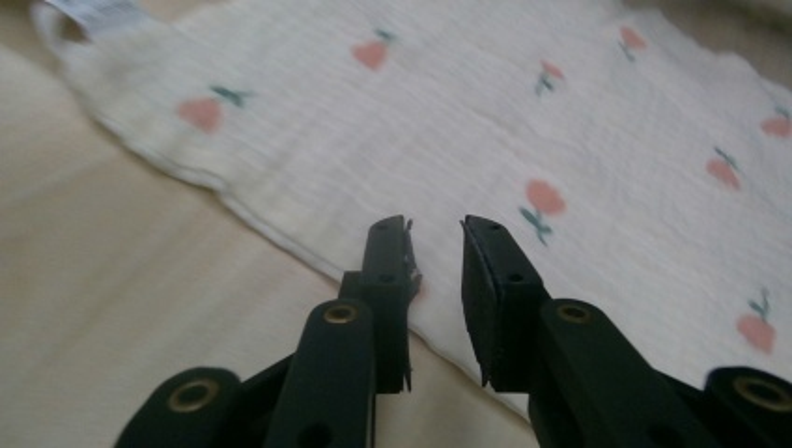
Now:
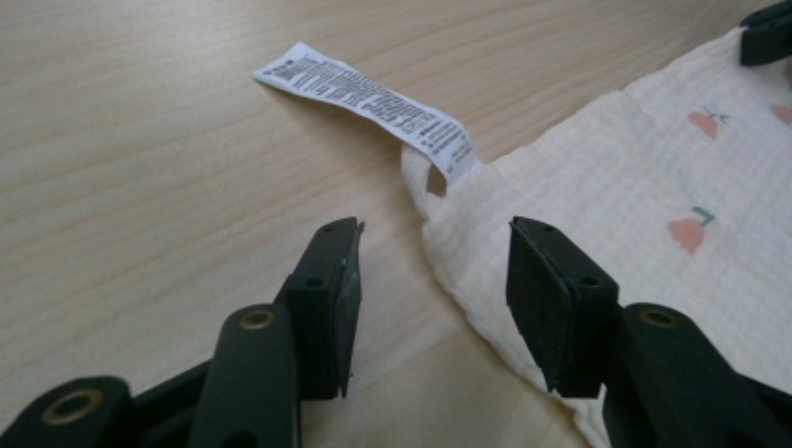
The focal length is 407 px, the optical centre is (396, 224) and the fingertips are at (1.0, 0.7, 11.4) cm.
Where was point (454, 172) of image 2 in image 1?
[101, 23]
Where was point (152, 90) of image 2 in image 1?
out of view
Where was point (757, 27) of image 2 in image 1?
out of view
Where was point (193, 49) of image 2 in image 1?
out of view
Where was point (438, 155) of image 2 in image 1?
[73, 7]
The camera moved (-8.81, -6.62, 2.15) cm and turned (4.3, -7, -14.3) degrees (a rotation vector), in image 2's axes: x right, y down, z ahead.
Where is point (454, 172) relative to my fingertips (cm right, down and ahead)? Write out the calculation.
In image 1: (101, 23)
Lens distortion: small
Corrected for the turn = (101, 23) rotated by (-4.3, 7, 14.3) degrees = (227, 18)
Parallax in x = 227 - 454 = -227 px
Pixels from centre = 227 - 396 = -169 px
Depth = (focal length * move right - pixels from centre * move ahead) / parallax = (407 * (-8.81) - (-169) * 2.15) / (-227) = (-3585.67 - (-363.35)) / (-227) = -3222.32 / (-227) = 14.2 cm
Right of the camera = (x - centre x) * depth / focal length = (454 - 396) * 14.2 / 407 = 2.0 cm
Down from the camera = (y - centre y) * depth / focal length = (172 - 224) * 14.2 / 407 = -1.8 cm
Offset = (right, down, depth) - fingertips = (2.0, -1.8, 14.2) - (1.0, 0.7, 11.4) = (1.0, -2.5, 2.8) cm
Between the fingers? no
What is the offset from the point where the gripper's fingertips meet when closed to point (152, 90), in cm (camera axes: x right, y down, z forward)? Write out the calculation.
In image 1: out of view, so can't triangulate
Estimated depth ~ 14.0 cm
Right of the camera = (x - centre x) * depth / focal length = (152 - 396) * 14.0 / 407 = -8.4 cm
Down from the camera = (y - centre y) * depth / focal length = (90 - 224) * 14.0 / 407 = -4.6 cm
Offset = (right, down, depth) - fingertips = (-8.4, -4.6, 14.0) - (1.0, 0.7, 11.4) = (-9.4, -5.3, 2.6) cm
Between the fingers? no
